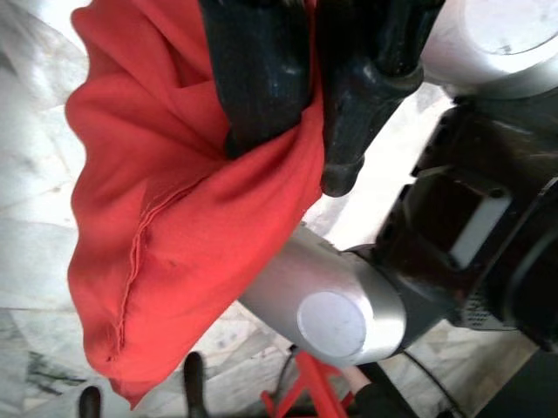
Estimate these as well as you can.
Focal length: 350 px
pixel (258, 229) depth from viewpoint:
6.8 centimeters.
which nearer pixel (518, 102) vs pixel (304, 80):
Pixel (304, 80).
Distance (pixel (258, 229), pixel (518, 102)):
23.2 centimeters.
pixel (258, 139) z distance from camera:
6.5 centimeters.
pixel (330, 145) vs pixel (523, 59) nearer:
Pixel (330, 145).
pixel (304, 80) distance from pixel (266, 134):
1.2 centimeters.
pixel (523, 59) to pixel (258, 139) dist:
20.3 centimeters.
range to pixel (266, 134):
6.4 centimeters.
